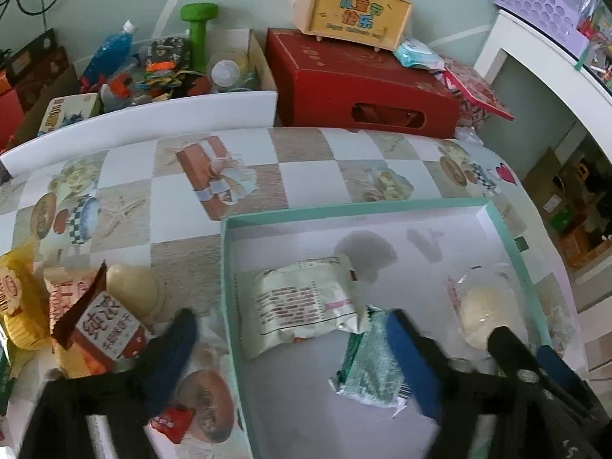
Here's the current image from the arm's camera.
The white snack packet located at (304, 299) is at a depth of 17 cm.
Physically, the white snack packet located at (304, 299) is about 8 cm in length.
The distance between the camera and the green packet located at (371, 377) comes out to 14 cm.
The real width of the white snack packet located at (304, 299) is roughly 5 cm.
